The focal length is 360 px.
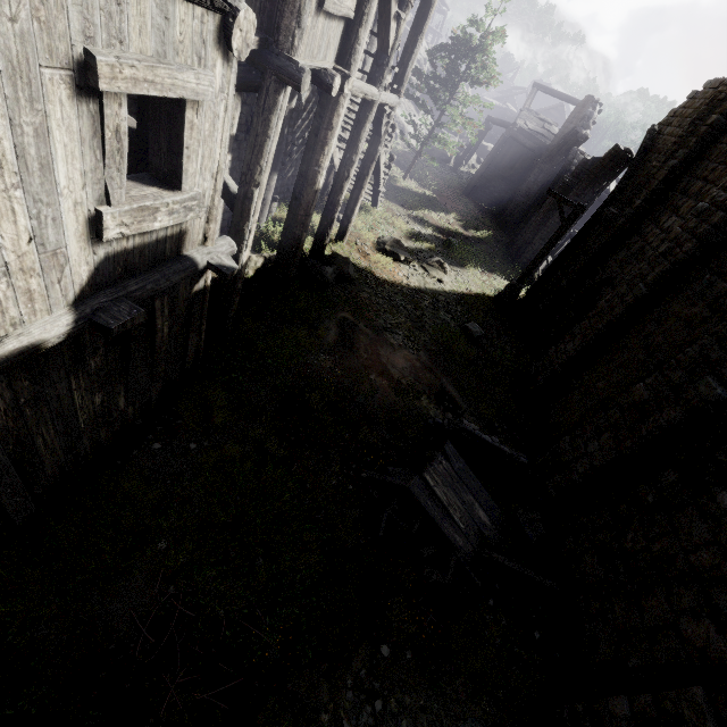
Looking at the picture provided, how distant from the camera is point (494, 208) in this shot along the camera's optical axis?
92.7 feet

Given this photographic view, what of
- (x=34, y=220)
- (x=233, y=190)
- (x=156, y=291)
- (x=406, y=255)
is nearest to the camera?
(x=34, y=220)

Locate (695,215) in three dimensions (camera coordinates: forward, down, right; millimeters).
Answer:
(8836, -3603, 8077)

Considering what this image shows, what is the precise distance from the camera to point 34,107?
2.34m

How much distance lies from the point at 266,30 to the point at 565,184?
19294mm

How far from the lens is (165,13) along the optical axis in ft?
9.32

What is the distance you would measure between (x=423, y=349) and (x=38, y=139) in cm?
1004

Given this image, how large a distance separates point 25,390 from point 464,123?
22.7 meters

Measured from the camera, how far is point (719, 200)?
8.36 metres

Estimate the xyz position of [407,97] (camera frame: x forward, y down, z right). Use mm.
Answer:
(19422, -14233, 2337)

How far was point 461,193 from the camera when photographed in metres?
27.7

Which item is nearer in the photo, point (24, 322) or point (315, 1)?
point (24, 322)

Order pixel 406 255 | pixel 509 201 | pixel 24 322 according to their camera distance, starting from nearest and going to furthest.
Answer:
pixel 24 322
pixel 406 255
pixel 509 201

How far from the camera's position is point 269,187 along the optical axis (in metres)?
10.8

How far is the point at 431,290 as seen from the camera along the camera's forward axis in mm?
14461

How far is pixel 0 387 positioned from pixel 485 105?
922 inches

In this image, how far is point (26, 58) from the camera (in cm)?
217

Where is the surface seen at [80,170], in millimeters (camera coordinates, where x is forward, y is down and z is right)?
(2822, -1495, -2200)

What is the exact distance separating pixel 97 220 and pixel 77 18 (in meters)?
1.38

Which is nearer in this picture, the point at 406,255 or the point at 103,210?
the point at 103,210

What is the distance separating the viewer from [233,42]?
3486 millimetres

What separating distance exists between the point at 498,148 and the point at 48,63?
2995 cm

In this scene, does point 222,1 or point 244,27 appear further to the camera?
point 244,27
